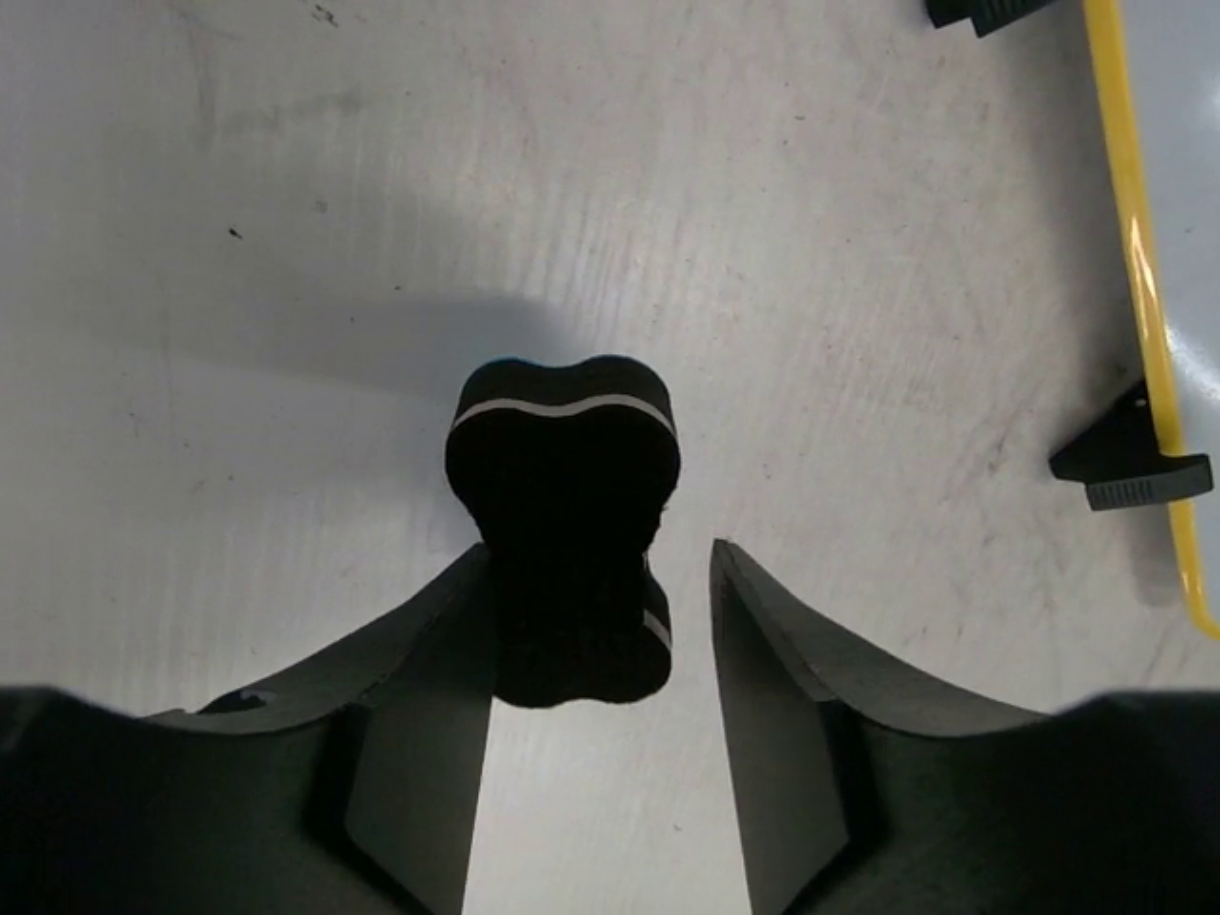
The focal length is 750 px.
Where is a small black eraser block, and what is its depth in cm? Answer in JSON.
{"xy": [567, 477], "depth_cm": 12.8}
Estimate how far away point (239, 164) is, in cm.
13.7
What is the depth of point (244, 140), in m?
0.136
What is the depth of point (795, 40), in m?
0.161
